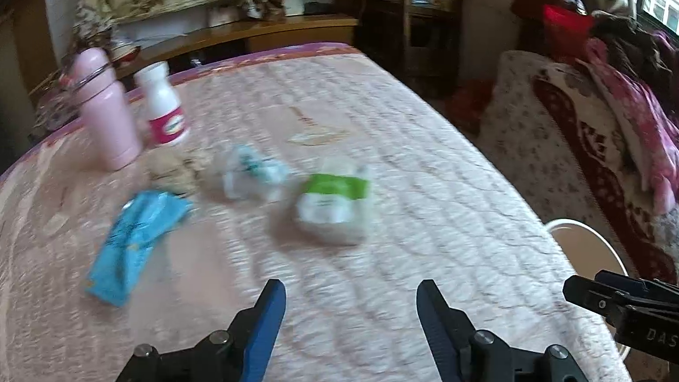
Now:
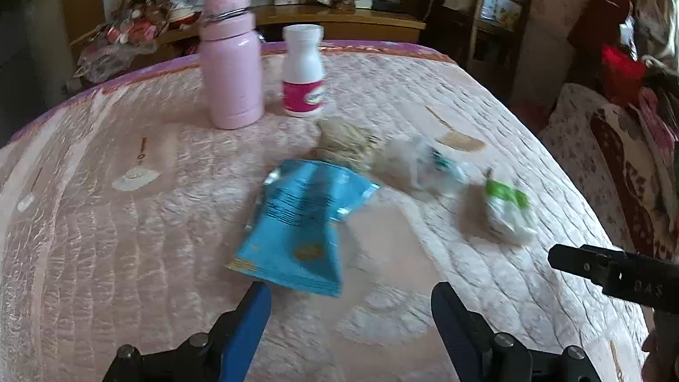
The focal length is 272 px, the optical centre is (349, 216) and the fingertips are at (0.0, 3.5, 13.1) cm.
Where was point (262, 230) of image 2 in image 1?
[102, 257]
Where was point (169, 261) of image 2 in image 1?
[66, 286]
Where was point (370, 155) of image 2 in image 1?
[189, 175]
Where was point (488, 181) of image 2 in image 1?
[315, 175]
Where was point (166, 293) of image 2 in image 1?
[63, 310]
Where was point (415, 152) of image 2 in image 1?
[231, 163]
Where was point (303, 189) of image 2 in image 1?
[132, 217]
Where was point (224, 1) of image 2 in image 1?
[84, 67]
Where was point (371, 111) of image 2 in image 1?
[231, 126]
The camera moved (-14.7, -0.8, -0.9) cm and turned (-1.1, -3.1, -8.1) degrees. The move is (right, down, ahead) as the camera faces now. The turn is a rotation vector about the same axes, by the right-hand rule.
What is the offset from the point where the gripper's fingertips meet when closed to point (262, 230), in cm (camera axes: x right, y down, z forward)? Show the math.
In image 1: (102, 257)
Lens distortion: too large to triangulate
Depth by eye: about 18.0 cm
Right of the camera: about -5.9 cm
Down from the camera: about 1.0 cm
From the fingertips = (right, down, depth) - fingertips = (-5.9, 1.0, 18.0) - (0.0, 3.5, 13.1) = (-5.9, -2.5, 4.9) cm
If I closed now, would that point be between the fingertips? no
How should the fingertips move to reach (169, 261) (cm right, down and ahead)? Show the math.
In image 1: (66, 286)
Lens distortion: too large to triangulate
Depth by eye: about 17.7 cm
Right of the camera: about -14.1 cm
Down from the camera: about 3.6 cm
From the fingertips = (right, down, depth) - fingertips = (-14.1, 3.6, 17.7) - (0.0, 3.5, 13.1) = (-14.1, 0.1, 4.6) cm
If I closed now, would that point be between the fingertips? no
